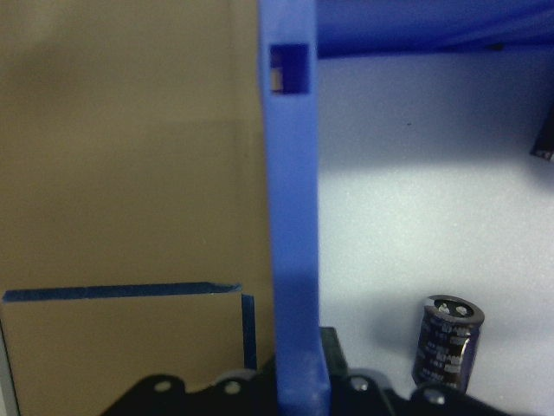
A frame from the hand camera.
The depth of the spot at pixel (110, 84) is 0.269 m.
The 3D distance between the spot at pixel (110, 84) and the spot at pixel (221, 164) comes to 0.090 m.
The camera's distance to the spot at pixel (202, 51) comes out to 0.269 m.
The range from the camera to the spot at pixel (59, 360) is 0.313 m.
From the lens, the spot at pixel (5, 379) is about 0.312 m away.
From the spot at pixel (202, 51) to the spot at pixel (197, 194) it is 0.098 m.
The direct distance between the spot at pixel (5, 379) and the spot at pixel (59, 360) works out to 0.045 m.
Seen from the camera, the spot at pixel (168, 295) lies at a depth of 0.308 m.
